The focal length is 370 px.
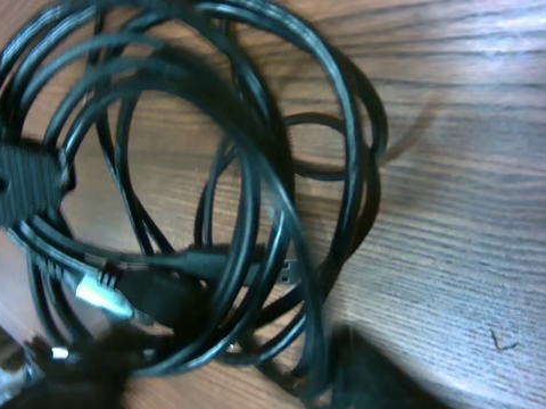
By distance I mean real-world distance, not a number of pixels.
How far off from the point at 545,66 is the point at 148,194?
227 millimetres

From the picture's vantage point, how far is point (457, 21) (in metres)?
0.129

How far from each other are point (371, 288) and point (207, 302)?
91 mm

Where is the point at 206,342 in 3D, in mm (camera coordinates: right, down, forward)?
(-21, 43, 113)

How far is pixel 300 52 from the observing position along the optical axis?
16.4cm

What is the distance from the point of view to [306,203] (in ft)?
0.605

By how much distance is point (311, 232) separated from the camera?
18.8 centimetres

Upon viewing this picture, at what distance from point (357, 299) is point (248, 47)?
134mm

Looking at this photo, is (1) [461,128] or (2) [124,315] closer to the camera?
(2) [124,315]

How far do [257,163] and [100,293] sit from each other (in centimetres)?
6.7

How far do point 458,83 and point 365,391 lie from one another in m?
0.108

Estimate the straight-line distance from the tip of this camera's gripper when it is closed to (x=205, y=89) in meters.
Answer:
0.068

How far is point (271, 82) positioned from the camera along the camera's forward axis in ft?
0.581

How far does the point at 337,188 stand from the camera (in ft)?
0.567

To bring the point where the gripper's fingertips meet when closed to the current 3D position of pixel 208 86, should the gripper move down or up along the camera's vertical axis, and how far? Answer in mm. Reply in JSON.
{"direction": "up", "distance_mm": 67}

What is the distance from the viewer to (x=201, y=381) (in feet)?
0.930

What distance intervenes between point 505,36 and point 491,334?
0.109 m

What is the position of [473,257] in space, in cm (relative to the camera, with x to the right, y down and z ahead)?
(7.6, 2.0, 14.7)

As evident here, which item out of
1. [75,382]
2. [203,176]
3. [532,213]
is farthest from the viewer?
[203,176]

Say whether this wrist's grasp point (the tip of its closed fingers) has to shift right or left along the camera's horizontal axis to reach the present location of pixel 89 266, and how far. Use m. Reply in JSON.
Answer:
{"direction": "left", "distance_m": 0.052}

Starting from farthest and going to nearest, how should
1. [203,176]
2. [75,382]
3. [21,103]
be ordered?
[203,176] → [21,103] → [75,382]

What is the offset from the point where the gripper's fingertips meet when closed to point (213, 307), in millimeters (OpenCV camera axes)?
(-11, -3, 19)

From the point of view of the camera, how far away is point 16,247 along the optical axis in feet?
1.553

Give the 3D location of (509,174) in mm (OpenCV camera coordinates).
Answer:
(81, -10, 133)

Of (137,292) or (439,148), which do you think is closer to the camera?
(137,292)

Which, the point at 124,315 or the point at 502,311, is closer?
the point at 124,315

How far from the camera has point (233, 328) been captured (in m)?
0.113
